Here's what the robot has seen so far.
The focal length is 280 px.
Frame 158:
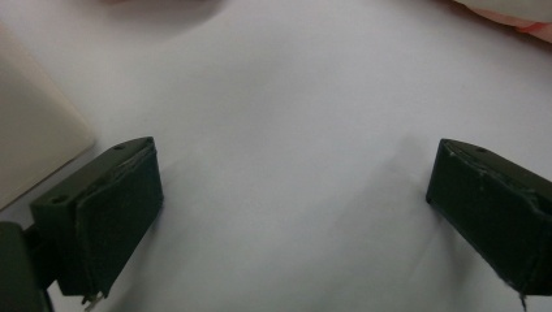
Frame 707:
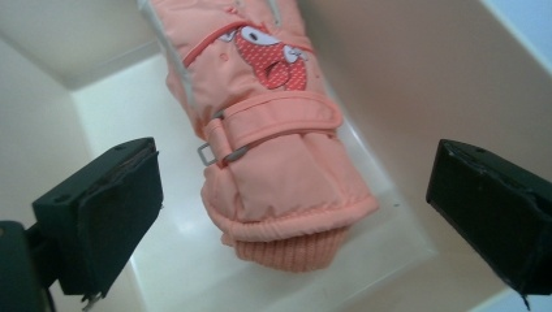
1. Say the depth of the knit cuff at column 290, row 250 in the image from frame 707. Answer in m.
0.134
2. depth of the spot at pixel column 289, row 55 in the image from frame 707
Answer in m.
0.152
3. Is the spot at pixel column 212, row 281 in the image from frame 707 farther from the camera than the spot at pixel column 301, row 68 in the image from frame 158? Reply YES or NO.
YES
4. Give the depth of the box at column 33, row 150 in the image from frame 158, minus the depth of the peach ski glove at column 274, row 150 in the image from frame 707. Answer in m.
-0.046
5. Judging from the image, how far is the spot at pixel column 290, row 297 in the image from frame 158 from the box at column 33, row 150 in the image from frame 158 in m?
0.089
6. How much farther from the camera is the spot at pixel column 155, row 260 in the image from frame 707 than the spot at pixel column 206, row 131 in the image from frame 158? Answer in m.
0.096
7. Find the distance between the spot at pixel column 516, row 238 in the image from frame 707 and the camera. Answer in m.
0.063
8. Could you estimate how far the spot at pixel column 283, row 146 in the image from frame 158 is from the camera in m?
0.106
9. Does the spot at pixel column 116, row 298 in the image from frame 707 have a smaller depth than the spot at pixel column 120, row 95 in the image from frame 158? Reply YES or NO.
NO
